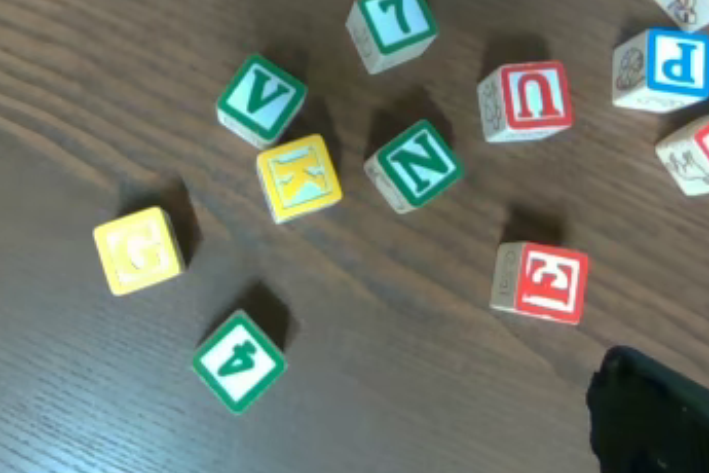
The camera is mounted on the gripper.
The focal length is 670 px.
- I'm about to grab the plain-looking yellow block. How wide is it? I need it in centimeters. Tell me briefly.
- My estimate is 3.2 cm.
- Please report the distance between the lens and the plain-looking yellow block. I need it in centimeters. Tell me briefly.
- Somewhere near 28.1 cm.
